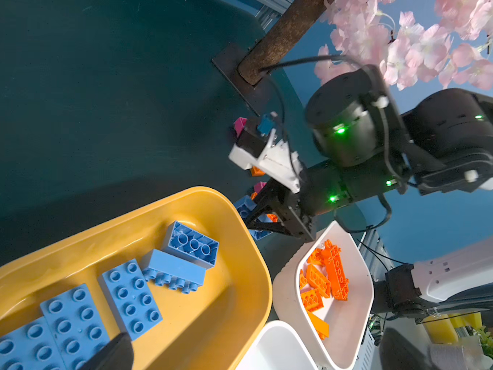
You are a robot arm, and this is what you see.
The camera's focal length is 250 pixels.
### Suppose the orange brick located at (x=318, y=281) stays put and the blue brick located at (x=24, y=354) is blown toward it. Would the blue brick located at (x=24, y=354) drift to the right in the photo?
Yes

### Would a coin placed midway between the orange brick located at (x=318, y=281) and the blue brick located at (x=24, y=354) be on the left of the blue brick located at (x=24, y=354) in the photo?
No

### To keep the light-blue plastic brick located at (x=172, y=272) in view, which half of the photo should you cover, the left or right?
Right

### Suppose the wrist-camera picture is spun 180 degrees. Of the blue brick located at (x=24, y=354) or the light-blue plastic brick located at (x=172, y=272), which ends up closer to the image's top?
The blue brick

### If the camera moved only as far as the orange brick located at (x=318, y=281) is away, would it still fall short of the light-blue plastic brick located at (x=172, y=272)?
No

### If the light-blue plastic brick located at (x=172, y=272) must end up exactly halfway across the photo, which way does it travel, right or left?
Right

